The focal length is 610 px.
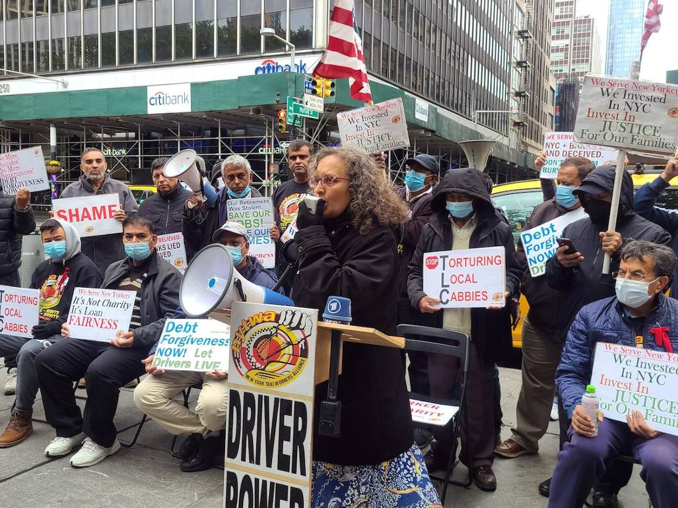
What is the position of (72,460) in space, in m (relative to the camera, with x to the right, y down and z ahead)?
(-1.80, 1.40, 4.11)

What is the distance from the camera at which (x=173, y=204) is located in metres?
6.03

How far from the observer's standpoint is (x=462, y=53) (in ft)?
162

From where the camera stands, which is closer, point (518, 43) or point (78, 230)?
point (78, 230)

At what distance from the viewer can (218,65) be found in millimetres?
28456

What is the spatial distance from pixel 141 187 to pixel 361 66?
1078 cm

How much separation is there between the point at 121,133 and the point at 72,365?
2767 centimetres

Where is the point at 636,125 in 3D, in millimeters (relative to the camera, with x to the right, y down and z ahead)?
(1886, -819, 3846)

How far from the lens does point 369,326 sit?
2.54 m

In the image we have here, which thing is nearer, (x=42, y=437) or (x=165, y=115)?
(x=42, y=437)

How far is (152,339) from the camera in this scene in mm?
4321

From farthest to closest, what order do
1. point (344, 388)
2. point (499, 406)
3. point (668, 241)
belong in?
point (499, 406) → point (668, 241) → point (344, 388)

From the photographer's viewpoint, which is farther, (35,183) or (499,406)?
(35,183)

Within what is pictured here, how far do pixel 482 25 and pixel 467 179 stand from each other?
5733 centimetres

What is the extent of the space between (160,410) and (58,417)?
881 mm

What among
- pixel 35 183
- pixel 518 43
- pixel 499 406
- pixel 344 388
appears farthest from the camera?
pixel 518 43

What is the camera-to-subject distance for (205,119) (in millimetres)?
24877

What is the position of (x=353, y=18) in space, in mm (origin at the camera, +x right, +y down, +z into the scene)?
(175, -2830, 7308)

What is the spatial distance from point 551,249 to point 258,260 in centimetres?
243

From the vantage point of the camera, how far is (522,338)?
14.0 ft

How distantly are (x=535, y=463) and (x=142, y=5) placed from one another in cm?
3130

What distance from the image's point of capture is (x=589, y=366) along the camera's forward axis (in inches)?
130

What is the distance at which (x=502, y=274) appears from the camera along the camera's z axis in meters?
3.82
